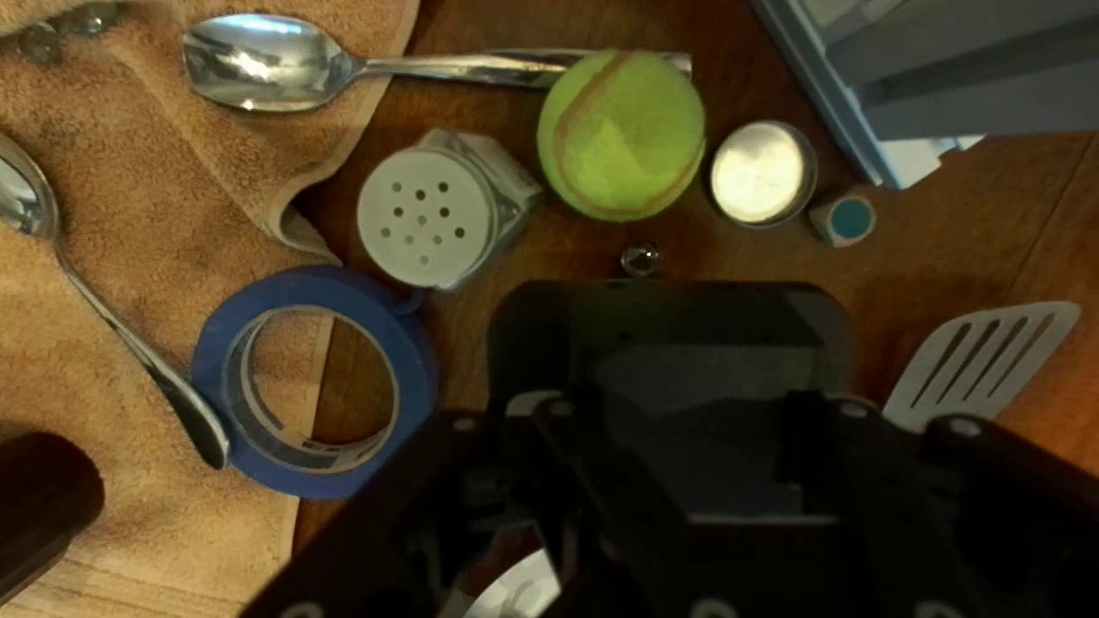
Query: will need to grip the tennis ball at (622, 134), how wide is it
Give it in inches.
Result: Approx. 2.3 inches.
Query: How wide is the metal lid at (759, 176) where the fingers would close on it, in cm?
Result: Approx. 4.5 centimeters.
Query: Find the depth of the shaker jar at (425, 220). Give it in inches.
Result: Approx. 7.3 inches.
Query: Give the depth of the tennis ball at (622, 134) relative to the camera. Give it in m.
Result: Approx. 0.208 meters.
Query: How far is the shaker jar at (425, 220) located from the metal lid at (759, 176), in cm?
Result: Approx. 15.7 centimeters.
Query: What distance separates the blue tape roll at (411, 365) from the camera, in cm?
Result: Approx. 28.1 centimeters.
